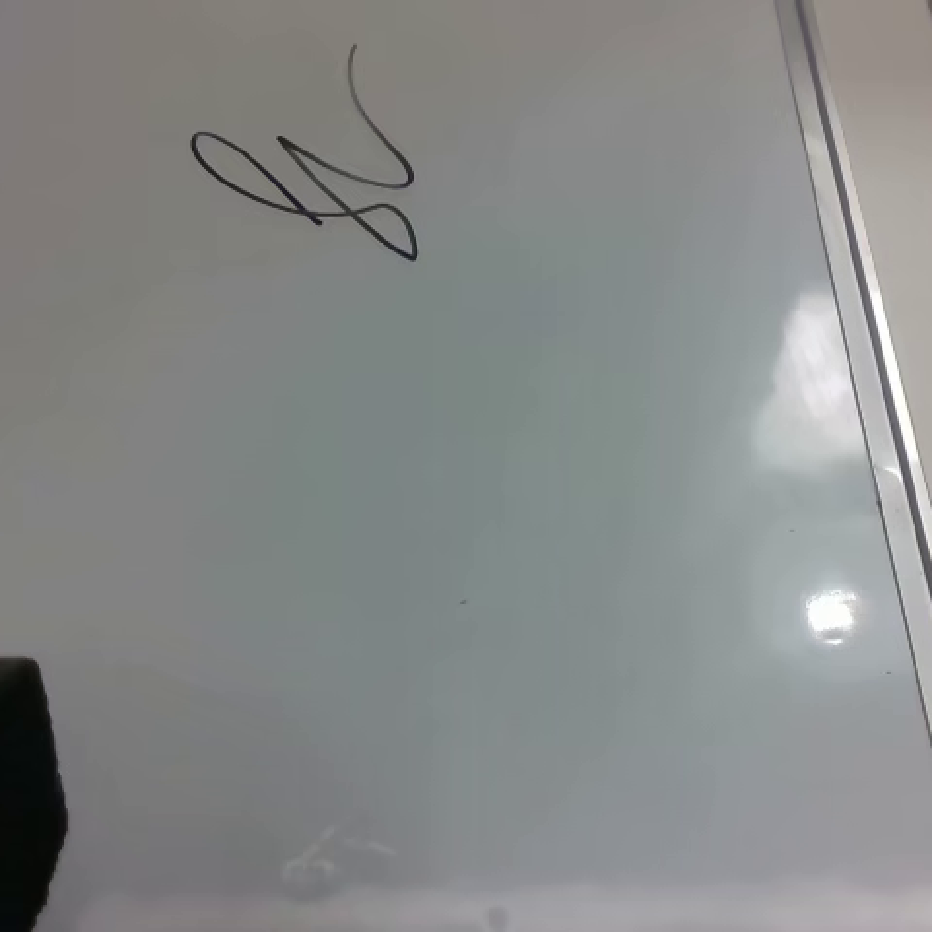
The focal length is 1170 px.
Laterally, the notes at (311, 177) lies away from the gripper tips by 8.9 centimeters left.
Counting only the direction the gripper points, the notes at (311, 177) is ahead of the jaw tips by 40.4 centimeters.
